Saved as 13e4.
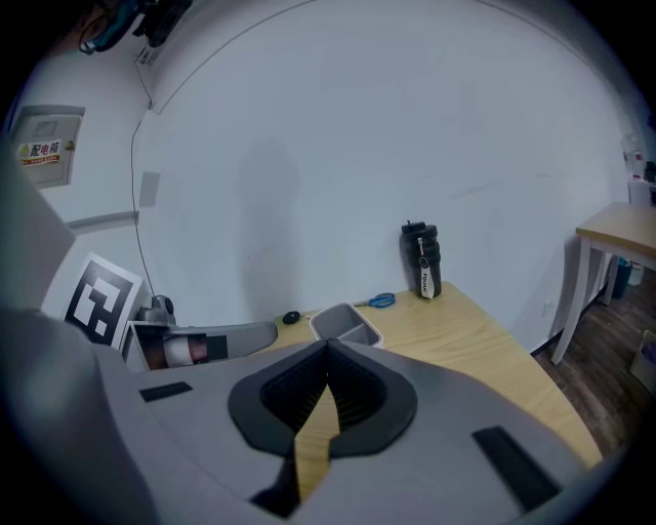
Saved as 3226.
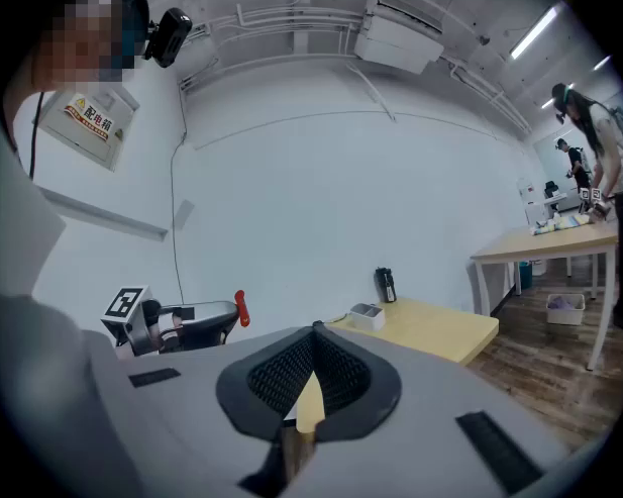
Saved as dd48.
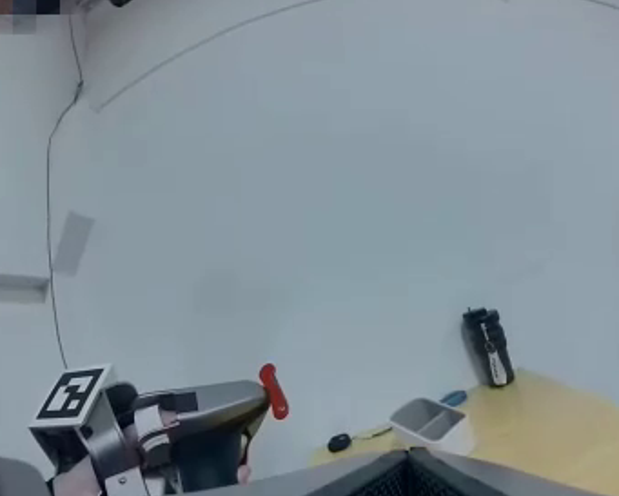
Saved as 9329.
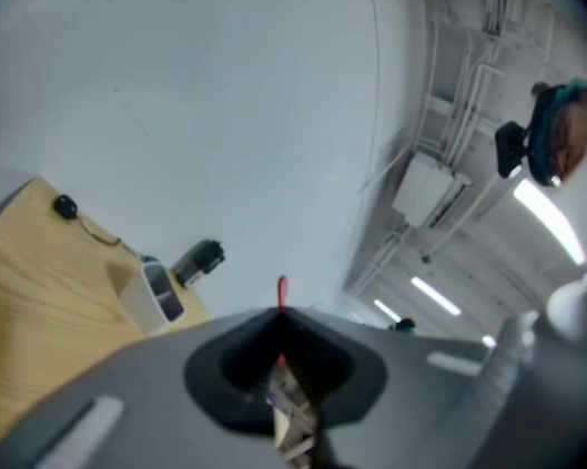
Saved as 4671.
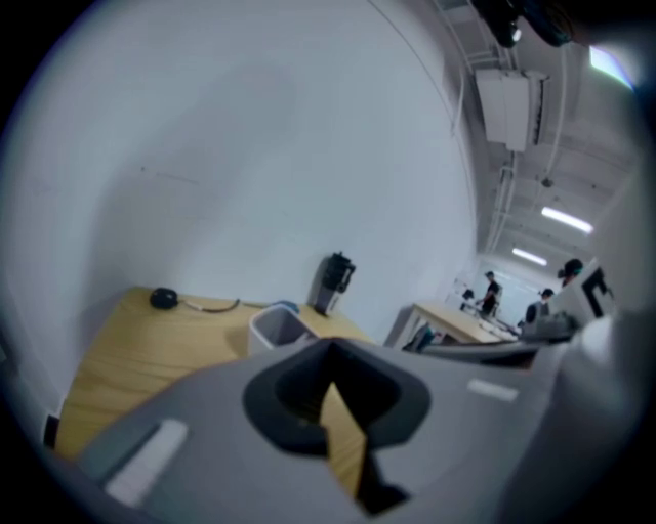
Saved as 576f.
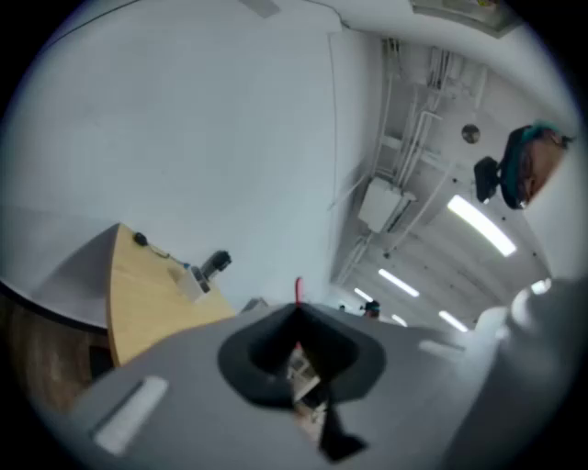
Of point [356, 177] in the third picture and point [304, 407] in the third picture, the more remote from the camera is point [356, 177] in the third picture.
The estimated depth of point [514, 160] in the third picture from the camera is 64 centimetres.
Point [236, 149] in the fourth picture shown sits 44 centimetres from the camera.
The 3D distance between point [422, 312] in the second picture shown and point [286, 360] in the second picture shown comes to 68 centimetres.
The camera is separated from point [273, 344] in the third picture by 68 centimetres.
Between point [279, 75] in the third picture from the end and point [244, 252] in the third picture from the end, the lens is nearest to point [279, 75] in the third picture from the end.
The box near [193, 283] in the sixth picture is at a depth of 42 centimetres.
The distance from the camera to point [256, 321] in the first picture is 58 centimetres.
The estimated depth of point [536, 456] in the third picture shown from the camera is 21 centimetres.
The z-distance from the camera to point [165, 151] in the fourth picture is 30 centimetres.
